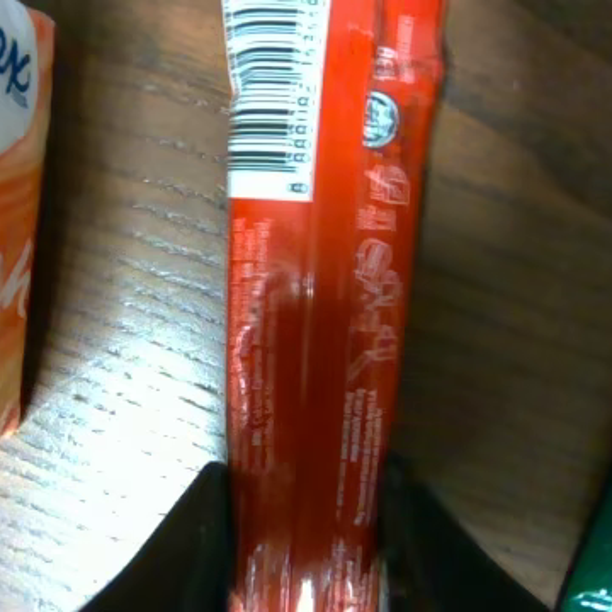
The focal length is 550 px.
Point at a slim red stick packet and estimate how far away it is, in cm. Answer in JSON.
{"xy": [335, 62], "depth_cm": 7.9}
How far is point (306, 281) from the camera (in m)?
0.083
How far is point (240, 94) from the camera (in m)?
0.083
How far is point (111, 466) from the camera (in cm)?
10.3
